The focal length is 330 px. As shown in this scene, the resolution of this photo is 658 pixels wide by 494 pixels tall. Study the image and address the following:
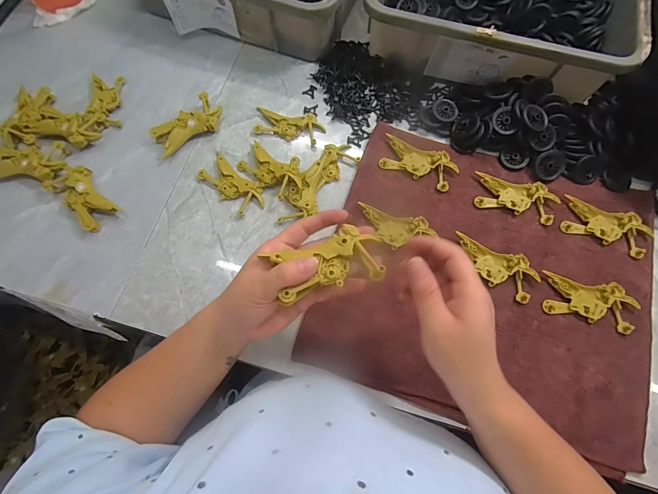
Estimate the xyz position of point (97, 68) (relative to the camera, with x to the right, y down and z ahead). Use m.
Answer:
(-0.361, -0.278, 0.512)

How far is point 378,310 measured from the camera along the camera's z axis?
383 millimetres

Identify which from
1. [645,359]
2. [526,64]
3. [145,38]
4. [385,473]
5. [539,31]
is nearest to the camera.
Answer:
[385,473]

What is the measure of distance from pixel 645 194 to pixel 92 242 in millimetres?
737

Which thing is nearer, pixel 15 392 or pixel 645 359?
pixel 645 359

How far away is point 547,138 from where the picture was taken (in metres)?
0.441

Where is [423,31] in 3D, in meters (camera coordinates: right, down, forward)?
(0.125, -0.285, 0.435)

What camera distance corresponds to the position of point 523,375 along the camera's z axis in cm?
37.2

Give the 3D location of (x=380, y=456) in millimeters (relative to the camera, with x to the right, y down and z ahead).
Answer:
(38, 156, 245)

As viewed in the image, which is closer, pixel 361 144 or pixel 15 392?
pixel 361 144

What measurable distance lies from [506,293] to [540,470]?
195mm

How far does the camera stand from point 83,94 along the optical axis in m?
0.509

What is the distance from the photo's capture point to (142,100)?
1.634 ft

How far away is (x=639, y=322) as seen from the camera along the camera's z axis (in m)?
0.386

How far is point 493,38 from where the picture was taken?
1.373ft

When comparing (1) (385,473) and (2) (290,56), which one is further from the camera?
(2) (290,56)

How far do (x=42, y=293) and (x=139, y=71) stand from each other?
0.355m

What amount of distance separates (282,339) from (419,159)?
0.297 meters

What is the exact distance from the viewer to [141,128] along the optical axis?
48.5 cm

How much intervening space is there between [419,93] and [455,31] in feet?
0.298

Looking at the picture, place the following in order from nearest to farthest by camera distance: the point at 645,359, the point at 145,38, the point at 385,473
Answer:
the point at 385,473, the point at 645,359, the point at 145,38

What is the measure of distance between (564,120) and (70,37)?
0.772m

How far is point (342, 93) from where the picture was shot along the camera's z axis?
1.611ft
